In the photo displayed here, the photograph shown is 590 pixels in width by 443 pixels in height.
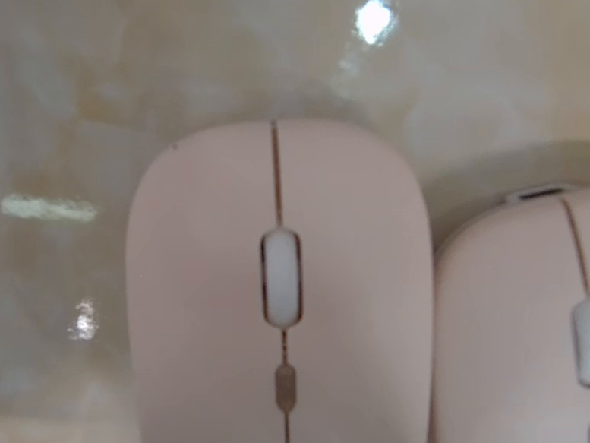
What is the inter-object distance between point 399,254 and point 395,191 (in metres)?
0.01

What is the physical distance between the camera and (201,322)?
0.09 m

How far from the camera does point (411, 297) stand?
9.3 centimetres

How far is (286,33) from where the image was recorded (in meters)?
0.10

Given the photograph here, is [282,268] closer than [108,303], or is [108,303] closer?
[282,268]

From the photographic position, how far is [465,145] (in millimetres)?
107

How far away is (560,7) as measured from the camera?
0.10 meters

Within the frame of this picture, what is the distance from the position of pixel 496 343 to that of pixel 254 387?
4.6 cm

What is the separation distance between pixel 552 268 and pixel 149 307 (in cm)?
7.3

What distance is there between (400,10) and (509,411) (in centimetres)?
7.3

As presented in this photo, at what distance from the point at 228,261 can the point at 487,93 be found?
5.9 cm

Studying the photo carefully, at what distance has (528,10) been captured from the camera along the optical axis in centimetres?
10.2

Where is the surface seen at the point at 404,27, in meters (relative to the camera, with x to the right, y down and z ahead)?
(0.019, -0.032, 0.100)

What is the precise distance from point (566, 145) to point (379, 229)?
0.05m

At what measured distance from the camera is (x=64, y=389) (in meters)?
0.11

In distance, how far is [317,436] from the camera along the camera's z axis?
0.09m

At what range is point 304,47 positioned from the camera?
0.10 metres

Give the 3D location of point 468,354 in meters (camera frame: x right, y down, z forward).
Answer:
(0.033, 0.024, 0.098)

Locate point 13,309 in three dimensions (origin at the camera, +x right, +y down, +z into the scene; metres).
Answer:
(-0.061, 0.018, 0.104)
